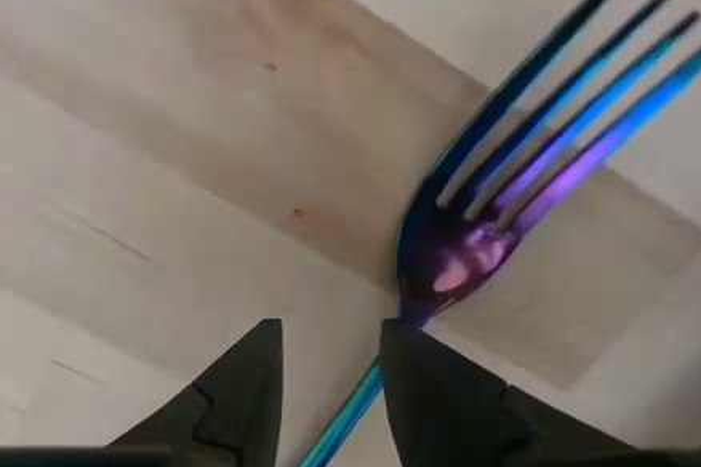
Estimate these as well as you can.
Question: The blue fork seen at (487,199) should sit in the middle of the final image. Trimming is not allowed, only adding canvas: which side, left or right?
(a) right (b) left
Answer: (a)

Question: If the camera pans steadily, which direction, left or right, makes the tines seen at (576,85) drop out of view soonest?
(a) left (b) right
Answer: (a)

